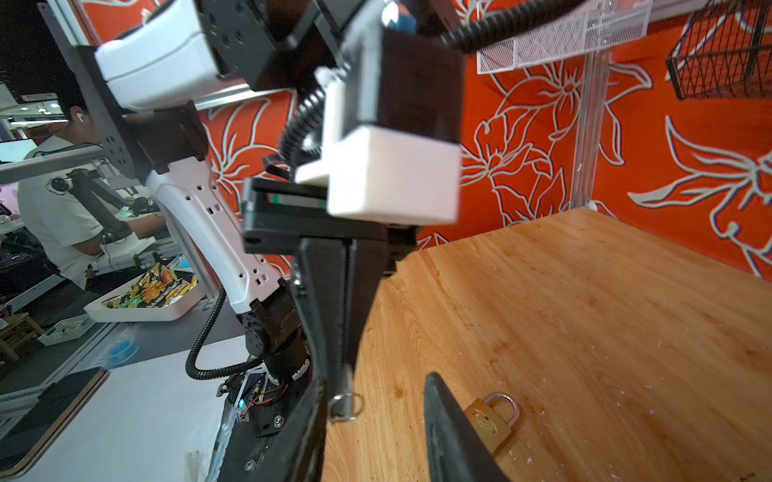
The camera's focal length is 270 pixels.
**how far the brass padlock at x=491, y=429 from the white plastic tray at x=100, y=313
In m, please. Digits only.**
0.897

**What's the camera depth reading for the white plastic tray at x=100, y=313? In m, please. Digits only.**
0.672

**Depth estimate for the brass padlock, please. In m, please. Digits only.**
0.307

